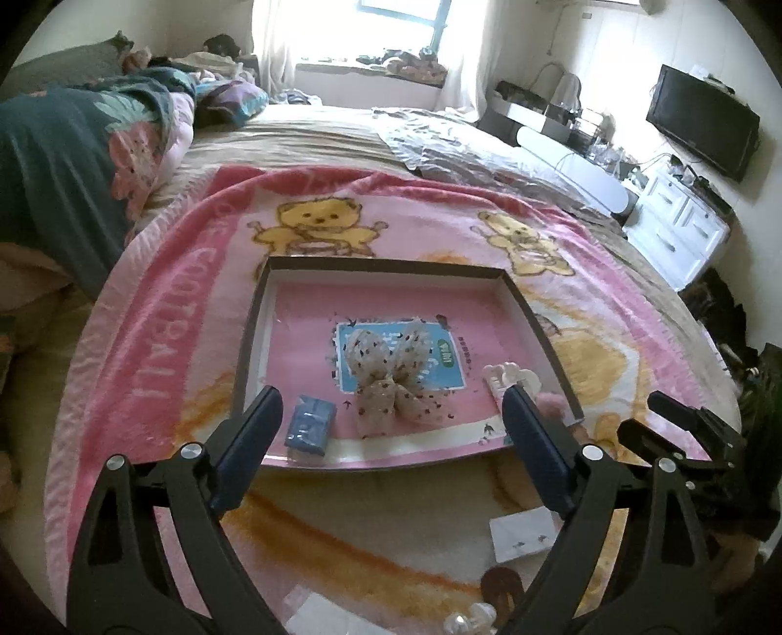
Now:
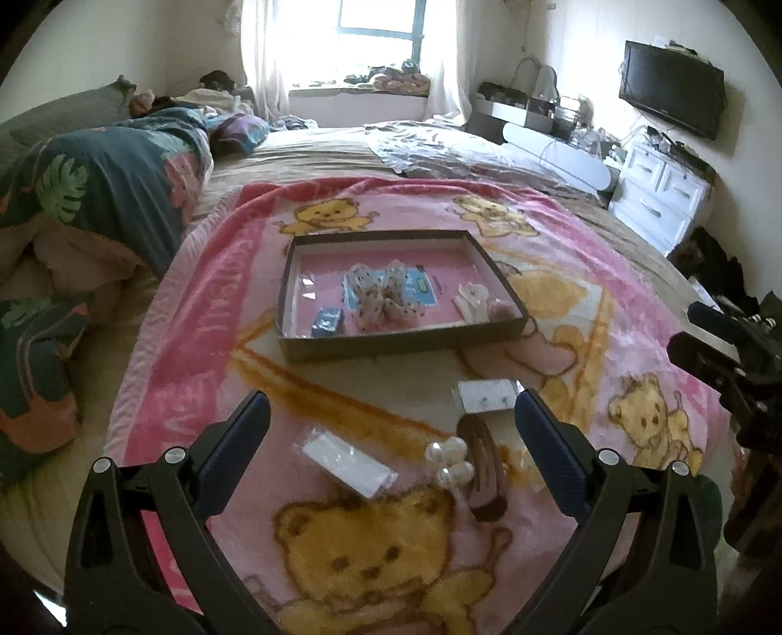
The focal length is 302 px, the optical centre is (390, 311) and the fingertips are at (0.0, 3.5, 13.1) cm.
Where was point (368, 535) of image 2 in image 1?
out of view
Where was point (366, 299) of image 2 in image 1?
[370, 389]
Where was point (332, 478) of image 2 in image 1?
out of view
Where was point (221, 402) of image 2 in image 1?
[165, 522]
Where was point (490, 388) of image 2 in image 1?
[528, 525]
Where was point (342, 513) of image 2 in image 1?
out of view
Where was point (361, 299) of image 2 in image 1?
[363, 385]
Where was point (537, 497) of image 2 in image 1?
out of view
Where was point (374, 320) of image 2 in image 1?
[381, 427]
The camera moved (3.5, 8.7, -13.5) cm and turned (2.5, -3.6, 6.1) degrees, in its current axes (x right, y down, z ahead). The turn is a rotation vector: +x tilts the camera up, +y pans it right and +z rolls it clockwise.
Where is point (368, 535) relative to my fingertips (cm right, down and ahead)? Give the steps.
In image 1: out of view, so can't triangulate
Estimated depth ≈ 19.2 cm
Right of the camera ≈ -1.7 cm
Down from the camera ≈ 17.9 cm
Offset = (right, down, depth) - fingertips = (-1.7, 17.9, 19.2) - (0.0, 3.5, 13.1) = (-1.7, 14.4, 6.1) cm
Between the fingers? no
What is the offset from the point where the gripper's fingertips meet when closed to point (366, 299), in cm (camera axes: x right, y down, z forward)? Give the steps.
In image 1: (370, 389)
Lens distortion: small
Corrected for the turn = (370, 389) rotated by (-2.5, 3.6, -6.1) degrees = (398, 404)
Shift in y = 404 - 299 = 105 px
Pixels from centre = 404 - 311 = 93 px
Depth = (focal length * move down - pixels from centre * move ahead) / shift = (302 * 8.7 - 93 * (-13.5)) / 105 = (2627.4 - (-1255.5)) / 105 = 3882.9 / 105 = 37.0 cm
Right of the camera = (x - centre x) * depth / focal length = (366 - 390) * 37.0 / 302 = -2.9 cm
Down from the camera = (y - centre y) * depth / focal length = (299 - 311) * 37.0 / 302 = -1.5 cm
Offset = (right, down, depth) - fingertips = (-2.9, -1.5, 37.0) - (0.0, 3.5, 13.1) = (-2.9, -5.0, 23.9) cm
Between the fingers? no
